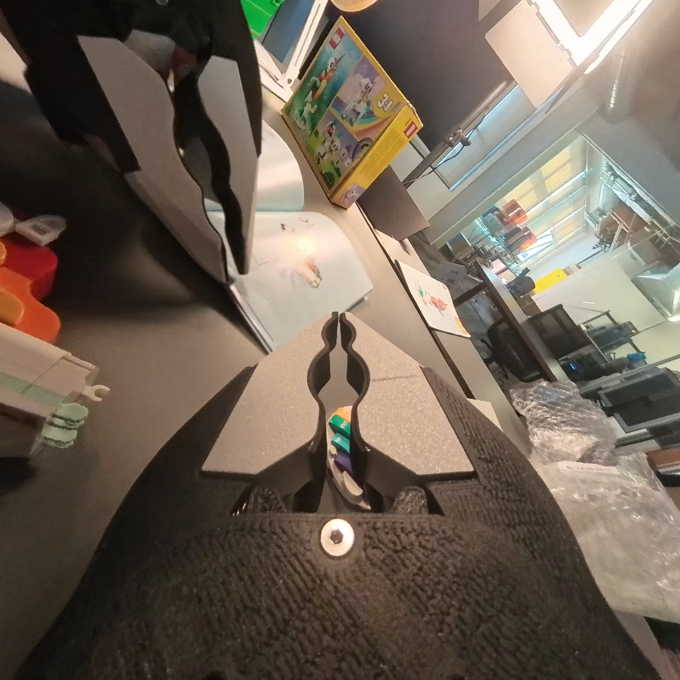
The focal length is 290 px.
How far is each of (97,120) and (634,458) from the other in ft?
1.76

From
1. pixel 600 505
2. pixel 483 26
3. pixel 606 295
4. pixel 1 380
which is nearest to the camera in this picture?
pixel 1 380

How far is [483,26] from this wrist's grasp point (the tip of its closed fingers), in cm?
78.3

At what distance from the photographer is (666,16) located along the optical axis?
254.6 centimetres

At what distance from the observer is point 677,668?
1187 millimetres

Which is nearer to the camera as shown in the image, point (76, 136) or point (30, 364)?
point (30, 364)

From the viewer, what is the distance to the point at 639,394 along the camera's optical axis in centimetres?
147.5

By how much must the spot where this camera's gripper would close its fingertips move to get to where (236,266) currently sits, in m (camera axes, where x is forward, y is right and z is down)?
(0.022, -0.063, -0.032)

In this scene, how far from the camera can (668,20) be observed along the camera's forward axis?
271.7 cm

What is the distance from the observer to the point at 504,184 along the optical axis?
4.52 metres

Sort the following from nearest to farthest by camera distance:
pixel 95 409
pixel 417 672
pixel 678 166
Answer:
pixel 417 672 → pixel 95 409 → pixel 678 166

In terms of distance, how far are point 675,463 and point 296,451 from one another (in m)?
5.28

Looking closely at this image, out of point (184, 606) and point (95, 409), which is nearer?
point (184, 606)

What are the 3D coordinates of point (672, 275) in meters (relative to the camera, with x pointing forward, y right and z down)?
(4.359, 5.083, -0.987)

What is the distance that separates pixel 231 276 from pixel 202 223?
4.1 centimetres

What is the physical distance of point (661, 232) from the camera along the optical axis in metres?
4.24

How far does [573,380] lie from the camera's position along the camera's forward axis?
4.92 meters

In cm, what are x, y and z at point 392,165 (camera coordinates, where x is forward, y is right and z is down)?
(392.2, 72.8, -240.3)

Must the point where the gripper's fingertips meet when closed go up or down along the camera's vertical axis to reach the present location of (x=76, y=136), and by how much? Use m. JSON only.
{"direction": "up", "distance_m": 0.080}

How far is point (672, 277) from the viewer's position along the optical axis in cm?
435.8

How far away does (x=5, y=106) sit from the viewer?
0.479ft

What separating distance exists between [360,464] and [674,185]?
5.56 meters

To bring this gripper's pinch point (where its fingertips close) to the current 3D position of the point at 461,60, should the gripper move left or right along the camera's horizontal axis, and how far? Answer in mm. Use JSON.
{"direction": "right", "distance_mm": 568}

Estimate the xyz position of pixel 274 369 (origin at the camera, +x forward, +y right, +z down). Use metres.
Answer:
(0.096, -0.022, 0.010)

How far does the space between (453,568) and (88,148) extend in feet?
0.83

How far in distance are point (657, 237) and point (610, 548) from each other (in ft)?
21.46

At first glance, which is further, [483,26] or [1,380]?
[483,26]
